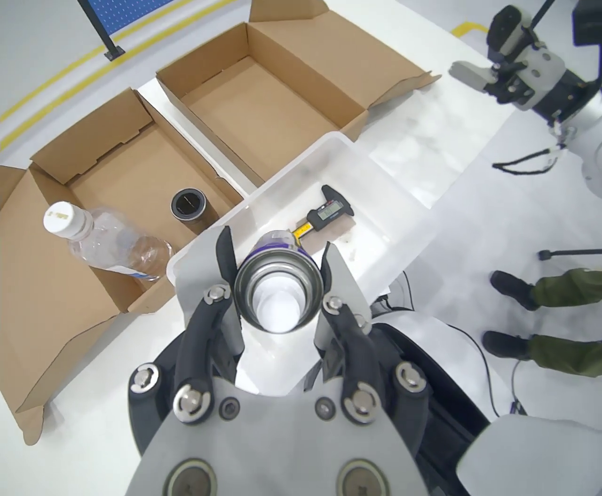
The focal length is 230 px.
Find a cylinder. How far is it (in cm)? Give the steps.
Pixel: (191, 207)
Edges: (179, 220), (206, 199)
Span in pixels = √((206 - 179)² + (220 - 199)²) = 34 px
Real span ≈ 4.7 cm
Depth = focal length · real span / span in pixels = 230 · 4.7 / 34 = 31.8 cm
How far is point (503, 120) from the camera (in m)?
0.448
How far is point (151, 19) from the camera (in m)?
1.704
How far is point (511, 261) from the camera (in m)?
1.138
